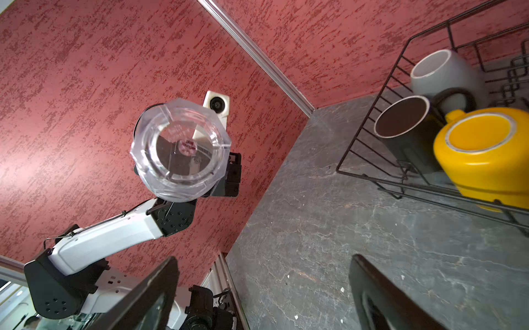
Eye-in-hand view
Would you say the yellow mug is less than 40 cm from the gripper's fingertips? Write 1 for yes and 0 for no.
Answer: 1
